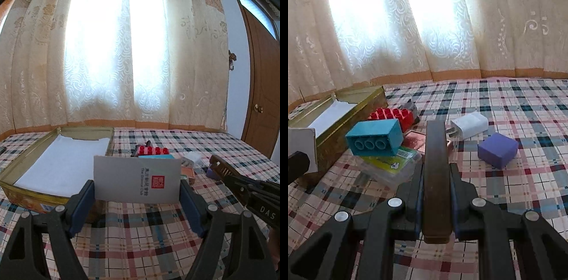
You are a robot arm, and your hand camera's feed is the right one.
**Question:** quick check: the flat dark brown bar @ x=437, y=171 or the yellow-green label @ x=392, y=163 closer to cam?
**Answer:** flat dark brown bar

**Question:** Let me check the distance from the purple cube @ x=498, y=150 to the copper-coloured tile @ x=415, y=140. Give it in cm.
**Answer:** 11.1

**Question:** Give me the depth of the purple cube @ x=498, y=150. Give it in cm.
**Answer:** 19.4

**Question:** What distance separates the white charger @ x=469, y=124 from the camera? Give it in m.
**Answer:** 0.250

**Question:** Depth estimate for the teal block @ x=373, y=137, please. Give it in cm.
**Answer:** 20.3

